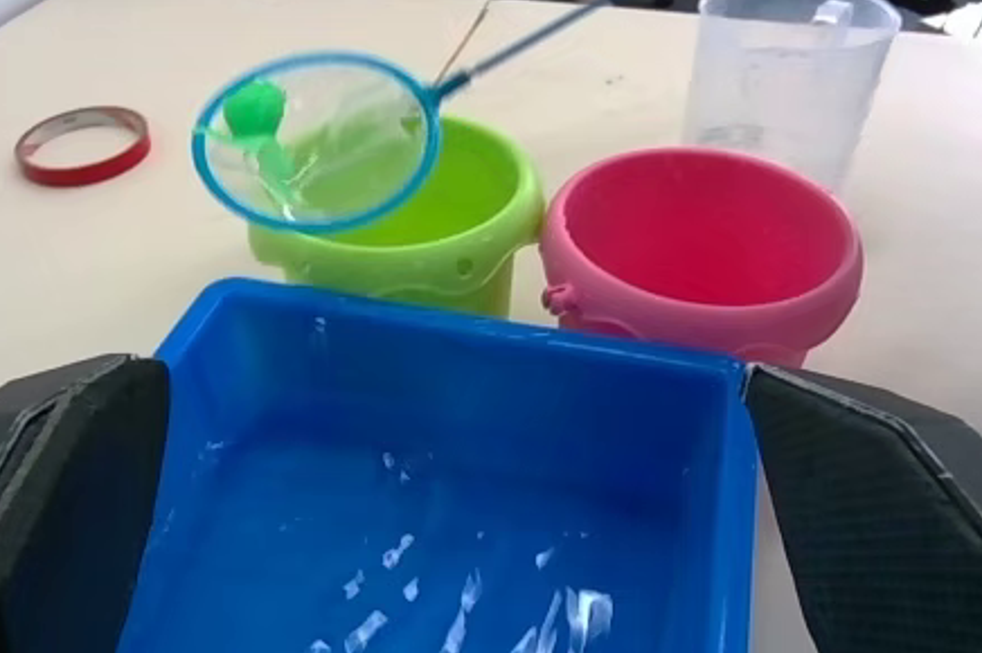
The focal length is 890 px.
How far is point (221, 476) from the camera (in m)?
0.304
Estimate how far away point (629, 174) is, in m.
0.321
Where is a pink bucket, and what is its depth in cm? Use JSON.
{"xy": [697, 248], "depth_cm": 33.7}
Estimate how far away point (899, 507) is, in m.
0.069
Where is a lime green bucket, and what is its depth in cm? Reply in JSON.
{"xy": [442, 253], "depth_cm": 28.4}
